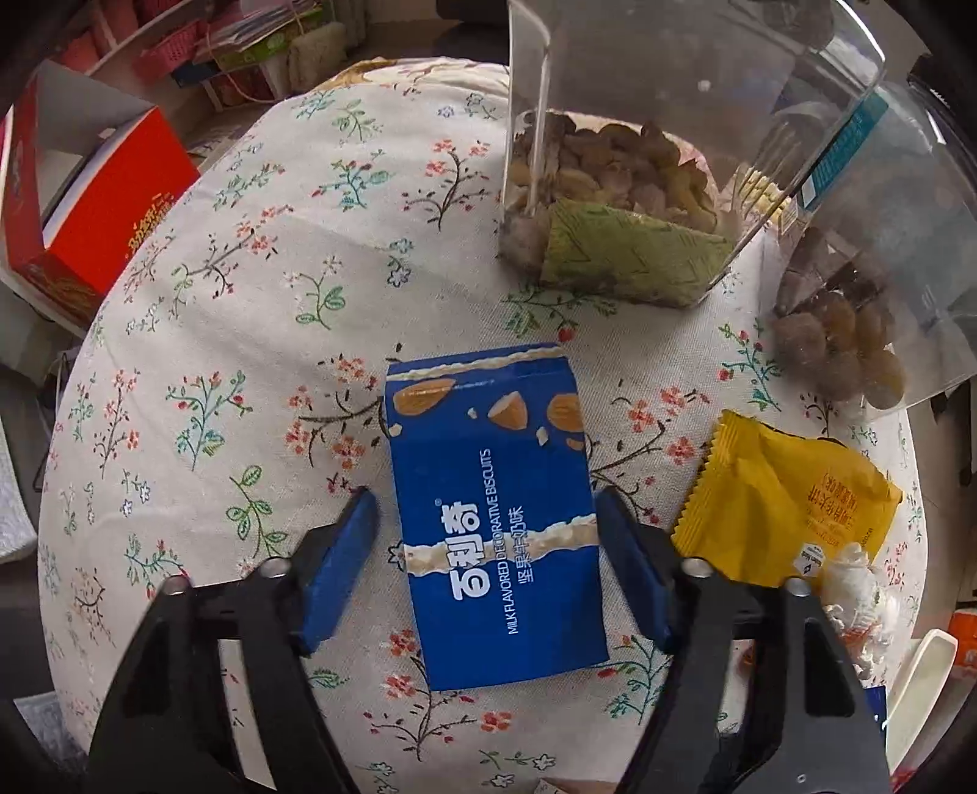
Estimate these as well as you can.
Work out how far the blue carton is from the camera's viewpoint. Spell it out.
Ten centimetres.

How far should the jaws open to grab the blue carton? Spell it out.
Five centimetres.

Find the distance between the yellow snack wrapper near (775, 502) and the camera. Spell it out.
Ten centimetres.

